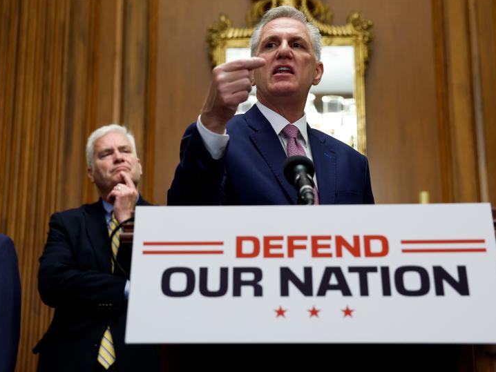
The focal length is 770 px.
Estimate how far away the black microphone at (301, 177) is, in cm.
170.0
